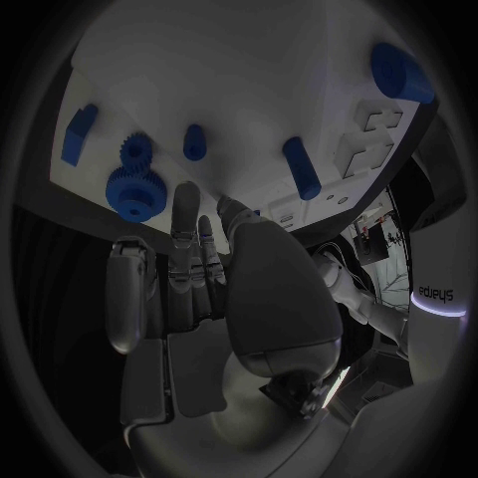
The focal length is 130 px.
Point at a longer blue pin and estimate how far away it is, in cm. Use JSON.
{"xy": [302, 167], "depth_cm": 7.9}
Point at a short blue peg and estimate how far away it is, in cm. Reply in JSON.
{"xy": [194, 142], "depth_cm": 6.2}
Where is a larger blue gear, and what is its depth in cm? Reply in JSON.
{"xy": [134, 192], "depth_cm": 9.3}
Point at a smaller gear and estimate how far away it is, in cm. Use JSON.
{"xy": [134, 151], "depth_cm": 7.2}
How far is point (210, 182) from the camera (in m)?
0.11
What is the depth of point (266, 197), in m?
0.18
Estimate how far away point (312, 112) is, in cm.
6.6
